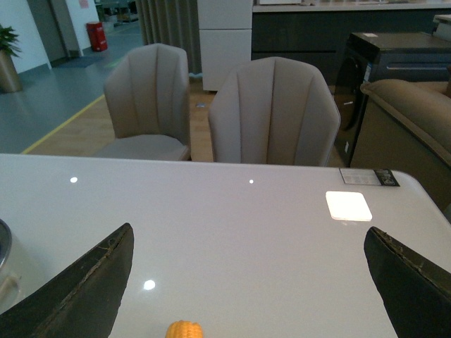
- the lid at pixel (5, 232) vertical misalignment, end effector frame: 7.6 in down.
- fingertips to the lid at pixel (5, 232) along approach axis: 8.4 in.
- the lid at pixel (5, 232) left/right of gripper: Left.
